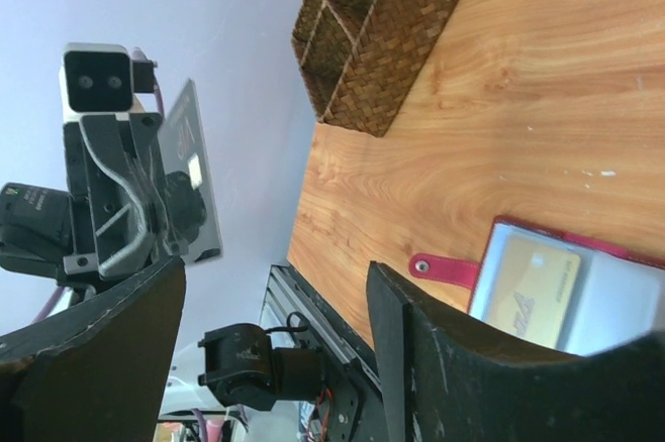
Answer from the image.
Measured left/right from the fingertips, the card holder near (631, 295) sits 17.5cm to the right.
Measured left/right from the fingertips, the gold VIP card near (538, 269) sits 16.0cm to the right.
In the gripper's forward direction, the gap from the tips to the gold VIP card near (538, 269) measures 6.5cm.
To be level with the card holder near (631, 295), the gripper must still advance 2.5cm.
